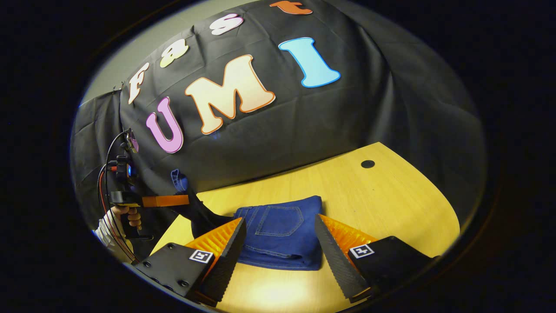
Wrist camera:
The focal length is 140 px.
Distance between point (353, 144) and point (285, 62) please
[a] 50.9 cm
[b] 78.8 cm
[a] 50.9 cm
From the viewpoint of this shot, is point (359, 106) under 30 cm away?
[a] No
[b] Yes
[a] No
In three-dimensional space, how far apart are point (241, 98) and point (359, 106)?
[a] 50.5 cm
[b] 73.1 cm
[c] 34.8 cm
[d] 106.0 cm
[a] 50.5 cm
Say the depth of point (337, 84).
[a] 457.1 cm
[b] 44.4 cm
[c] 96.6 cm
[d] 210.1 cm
[b] 44.4 cm
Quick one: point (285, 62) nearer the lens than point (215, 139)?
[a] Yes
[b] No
[a] Yes
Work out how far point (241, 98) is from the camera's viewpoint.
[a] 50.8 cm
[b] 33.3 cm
[a] 50.8 cm
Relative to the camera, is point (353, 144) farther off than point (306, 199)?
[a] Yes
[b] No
[a] Yes
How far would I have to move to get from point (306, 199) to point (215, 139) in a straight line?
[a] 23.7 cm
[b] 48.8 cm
[b] 48.8 cm
